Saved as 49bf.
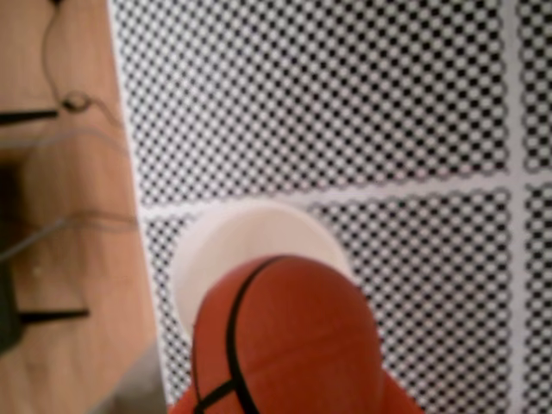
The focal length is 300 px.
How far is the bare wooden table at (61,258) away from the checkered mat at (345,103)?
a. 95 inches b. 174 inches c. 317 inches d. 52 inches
d

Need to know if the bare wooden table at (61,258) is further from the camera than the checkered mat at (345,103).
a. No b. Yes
b

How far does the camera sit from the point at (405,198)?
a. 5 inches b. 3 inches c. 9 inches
c

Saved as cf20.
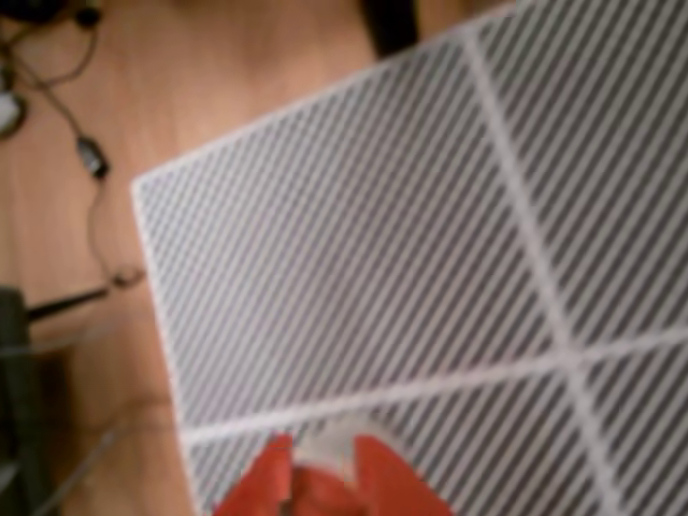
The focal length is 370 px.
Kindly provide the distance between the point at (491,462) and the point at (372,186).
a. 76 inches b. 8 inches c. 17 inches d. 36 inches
b

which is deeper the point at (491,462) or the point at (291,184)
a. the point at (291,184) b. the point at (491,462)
a

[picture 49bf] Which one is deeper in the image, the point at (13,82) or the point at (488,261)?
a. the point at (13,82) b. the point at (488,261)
a

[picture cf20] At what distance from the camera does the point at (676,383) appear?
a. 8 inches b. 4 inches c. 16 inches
a

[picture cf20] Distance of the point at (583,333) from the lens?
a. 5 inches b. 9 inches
b

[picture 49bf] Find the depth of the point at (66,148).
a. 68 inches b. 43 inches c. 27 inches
b

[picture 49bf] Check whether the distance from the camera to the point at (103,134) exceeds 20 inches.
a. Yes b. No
a

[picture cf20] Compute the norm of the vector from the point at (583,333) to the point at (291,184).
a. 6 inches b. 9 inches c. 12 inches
b

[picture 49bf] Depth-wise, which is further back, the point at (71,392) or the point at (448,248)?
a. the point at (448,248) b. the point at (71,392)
b

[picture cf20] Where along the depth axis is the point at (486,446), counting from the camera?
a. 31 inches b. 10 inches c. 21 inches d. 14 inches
b

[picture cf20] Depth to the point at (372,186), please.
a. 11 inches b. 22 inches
a

